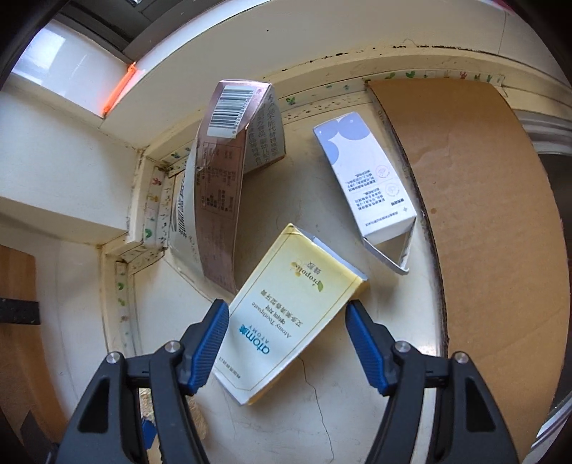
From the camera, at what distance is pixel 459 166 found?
118 mm

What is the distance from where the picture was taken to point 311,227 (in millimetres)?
164

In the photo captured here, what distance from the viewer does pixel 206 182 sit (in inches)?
4.54

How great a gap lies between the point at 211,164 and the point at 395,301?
5.68 inches

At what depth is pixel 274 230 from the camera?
17.4cm

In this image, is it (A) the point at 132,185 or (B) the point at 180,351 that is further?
(A) the point at 132,185

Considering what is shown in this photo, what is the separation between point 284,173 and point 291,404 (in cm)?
19.6

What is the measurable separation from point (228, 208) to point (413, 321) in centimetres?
14.1

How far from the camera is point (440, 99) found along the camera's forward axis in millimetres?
126

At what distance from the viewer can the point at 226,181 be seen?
0.110 meters

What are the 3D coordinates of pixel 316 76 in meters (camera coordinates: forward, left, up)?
(0.150, -0.026, 0.150)

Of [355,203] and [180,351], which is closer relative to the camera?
[180,351]

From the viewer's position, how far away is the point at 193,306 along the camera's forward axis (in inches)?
7.59

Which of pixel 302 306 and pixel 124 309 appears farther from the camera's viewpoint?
pixel 124 309

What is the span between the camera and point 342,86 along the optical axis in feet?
0.527

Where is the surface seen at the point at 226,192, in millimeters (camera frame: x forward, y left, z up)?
(113, 33, 29)

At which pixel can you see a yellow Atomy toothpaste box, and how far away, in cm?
(290,314), 11.6 cm

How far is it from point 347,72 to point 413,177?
11.3cm
